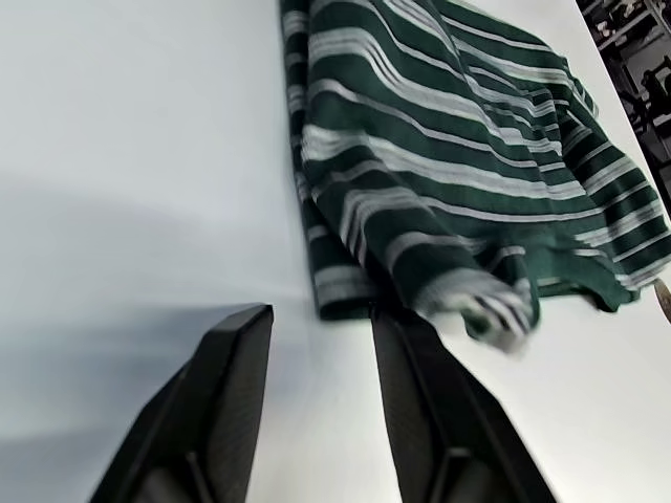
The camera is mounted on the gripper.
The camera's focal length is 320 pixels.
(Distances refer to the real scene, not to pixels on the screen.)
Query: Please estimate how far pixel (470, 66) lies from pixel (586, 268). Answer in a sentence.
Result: Taking depth into account, pixel (470, 66) and pixel (586, 268) are 16.6 cm apart.
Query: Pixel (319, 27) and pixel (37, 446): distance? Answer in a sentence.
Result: Measured point to point, pixel (319, 27) and pixel (37, 446) are 18.1 cm apart.
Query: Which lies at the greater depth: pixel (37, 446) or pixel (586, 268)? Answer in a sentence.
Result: Between pixel (37, 446) and pixel (586, 268), the more distant from the lens is pixel (586, 268).
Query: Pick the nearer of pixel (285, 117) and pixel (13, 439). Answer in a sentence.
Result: Weighing pixel (285, 117) against pixel (13, 439) for camera distance, the nearer is pixel (13, 439).
